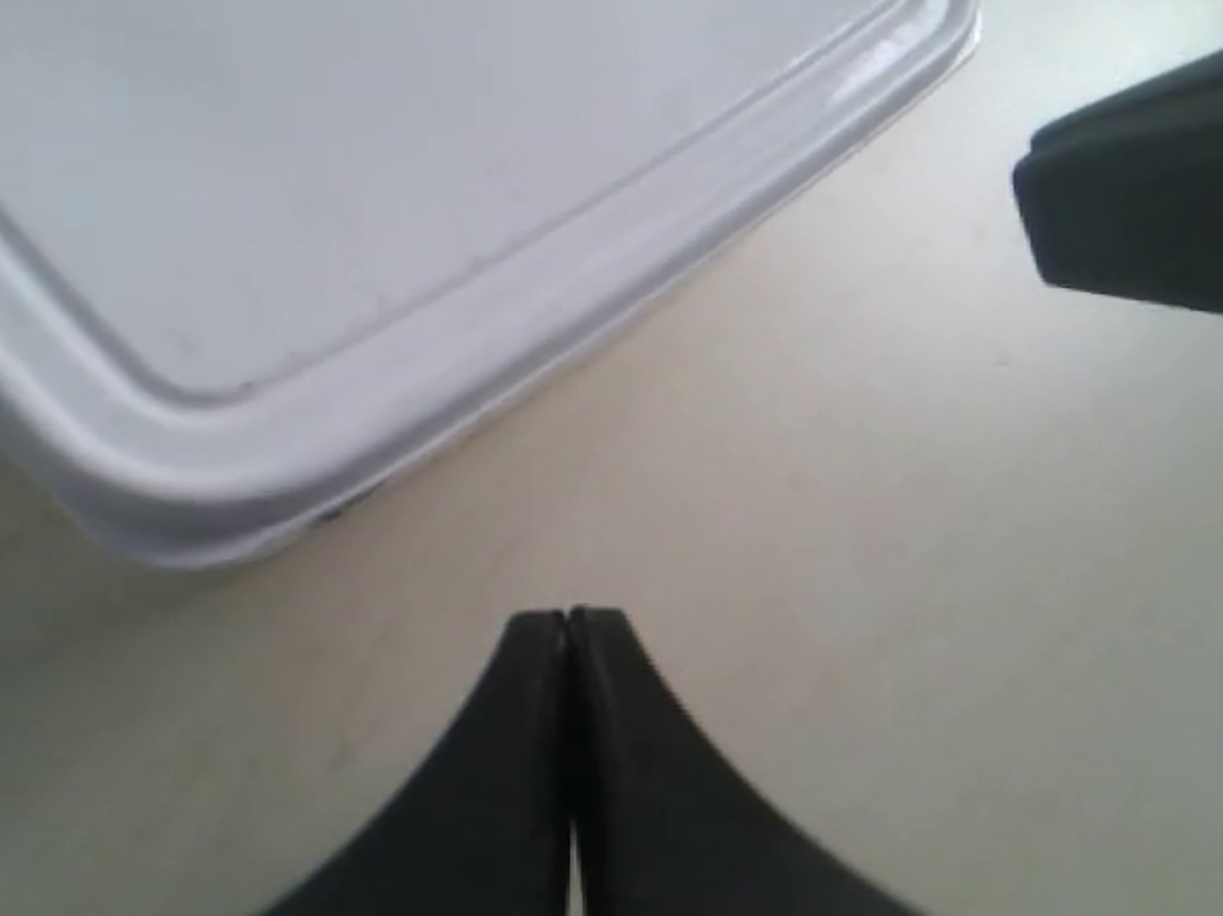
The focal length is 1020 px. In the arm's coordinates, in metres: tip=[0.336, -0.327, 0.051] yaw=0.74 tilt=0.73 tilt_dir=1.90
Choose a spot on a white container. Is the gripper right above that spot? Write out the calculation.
White container: pixel (243, 226)
Going straight down, the gripper lands at: (437, 699)
Offset right in the image ≈ -0.041 m
Offset up in the image ≈ 0.058 m
Image right, in the arm's axes = (cos(yaw), sin(yaw)) = (cos(0.74), sin(0.74)) = (0.738, 0.674)
Image up, in the arm's axes = (-sin(yaw), cos(yaw)) = (-0.674, 0.738)
Move = offset right × image right + offset up × image up = -0.041 × (0.738, 0.674) + 0.058 × (-0.674, 0.738) = (-0.069, 0.015) m
Target = tip + move = (0.336, -0.327) + (-0.069, 0.015) = (0.267, -0.312) m
Length of the move = √((-0.069)² + 0.015²) = 0.071 m
Lined up (within 0.02 m)? 0.071 ≥ 0.02, so no
